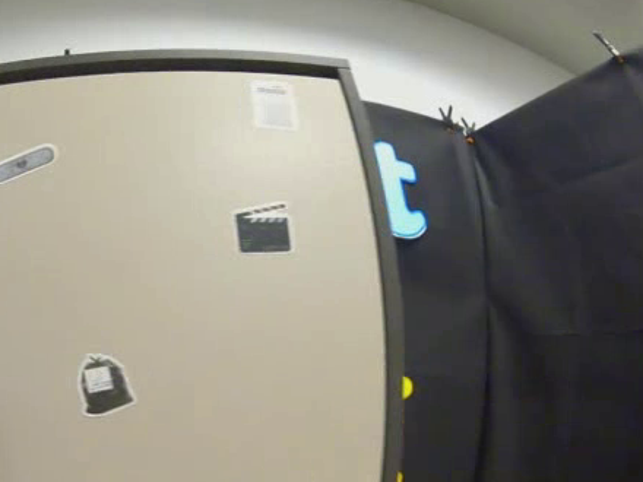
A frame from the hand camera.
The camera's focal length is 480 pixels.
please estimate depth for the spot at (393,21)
It's about 150.3 centimetres away.
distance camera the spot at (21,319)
29.8 centimetres from the camera.
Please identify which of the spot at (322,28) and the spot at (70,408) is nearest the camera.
Should be the spot at (70,408).
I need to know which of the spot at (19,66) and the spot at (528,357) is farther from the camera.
That would be the spot at (528,357).
